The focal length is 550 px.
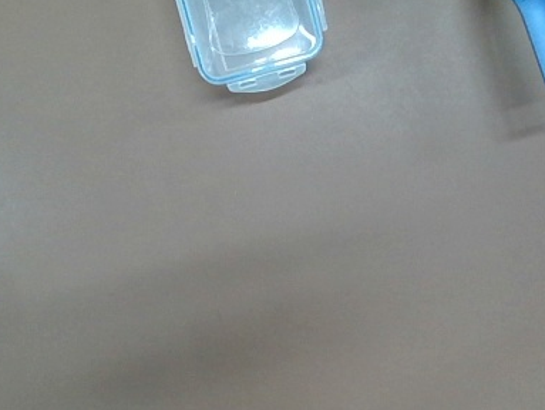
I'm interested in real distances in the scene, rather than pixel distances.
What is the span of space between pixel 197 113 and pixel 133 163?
3.72 inches

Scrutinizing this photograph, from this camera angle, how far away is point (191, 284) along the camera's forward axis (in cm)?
65.8

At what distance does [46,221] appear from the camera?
2.176ft

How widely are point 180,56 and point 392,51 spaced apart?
238mm

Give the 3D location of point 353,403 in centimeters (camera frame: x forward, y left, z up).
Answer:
(64.9, -9.8, -24.0)

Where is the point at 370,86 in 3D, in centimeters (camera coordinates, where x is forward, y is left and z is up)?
(62.2, -11.1, 13.3)

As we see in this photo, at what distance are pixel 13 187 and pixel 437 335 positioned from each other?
0.529 metres

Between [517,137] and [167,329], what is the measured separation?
0.464 meters

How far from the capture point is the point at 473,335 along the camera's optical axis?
63.0 cm

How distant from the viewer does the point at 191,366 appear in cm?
66.3

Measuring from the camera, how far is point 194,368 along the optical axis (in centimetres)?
66.3

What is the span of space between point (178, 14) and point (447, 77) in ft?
1.014

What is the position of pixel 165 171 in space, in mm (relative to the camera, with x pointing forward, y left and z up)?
(649, 123, 38)

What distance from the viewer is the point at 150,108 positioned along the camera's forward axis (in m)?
0.644

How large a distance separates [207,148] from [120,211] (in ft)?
0.416

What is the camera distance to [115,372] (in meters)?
0.671

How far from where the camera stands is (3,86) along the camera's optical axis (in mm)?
653

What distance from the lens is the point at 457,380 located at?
2.085ft
